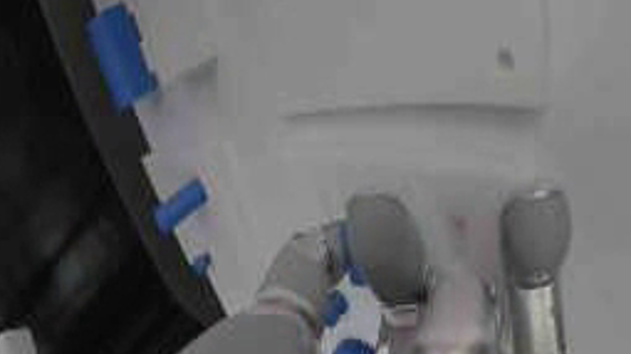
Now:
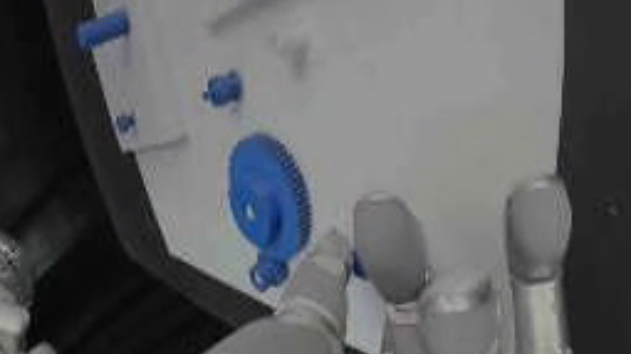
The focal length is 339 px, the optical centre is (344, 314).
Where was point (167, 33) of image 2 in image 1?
[253, 218]
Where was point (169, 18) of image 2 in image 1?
[256, 209]
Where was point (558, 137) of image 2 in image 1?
out of view
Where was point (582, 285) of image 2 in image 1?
out of view
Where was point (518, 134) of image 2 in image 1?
out of view
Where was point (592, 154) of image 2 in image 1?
out of view
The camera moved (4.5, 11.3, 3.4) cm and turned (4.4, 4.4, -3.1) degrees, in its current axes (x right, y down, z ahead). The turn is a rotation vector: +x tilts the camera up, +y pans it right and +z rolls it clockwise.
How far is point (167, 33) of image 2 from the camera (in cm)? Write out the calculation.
Same point in image 1: (253, 218)
Lens distortion: too large to triangulate
Depth by eye ≈ 17.8 cm
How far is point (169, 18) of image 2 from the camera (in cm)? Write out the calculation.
Same point in image 1: (256, 209)
Lens distortion: too large to triangulate
Depth by eye ≈ 17.0 cm
